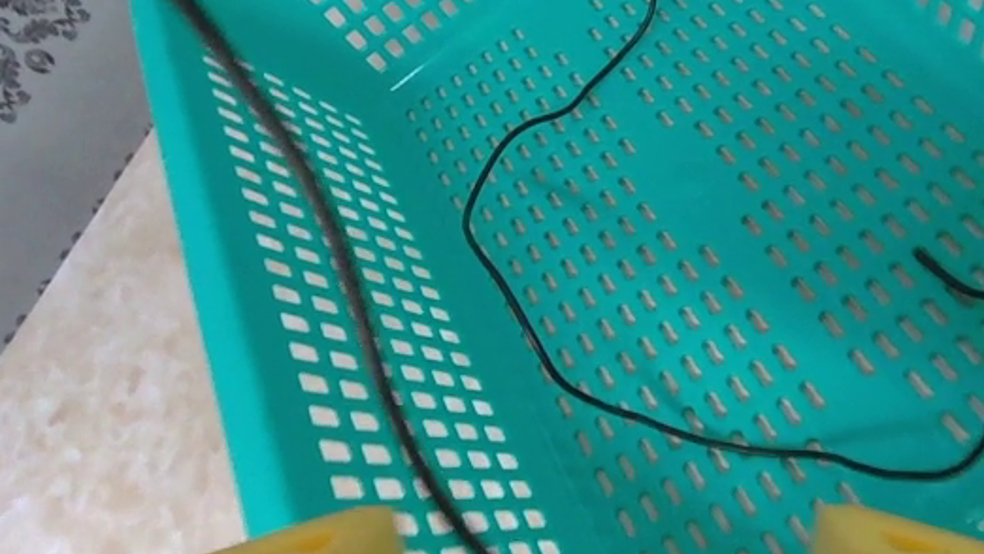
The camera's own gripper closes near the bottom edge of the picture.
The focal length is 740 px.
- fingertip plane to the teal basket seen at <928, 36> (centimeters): 19.7
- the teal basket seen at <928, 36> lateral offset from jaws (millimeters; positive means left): -114
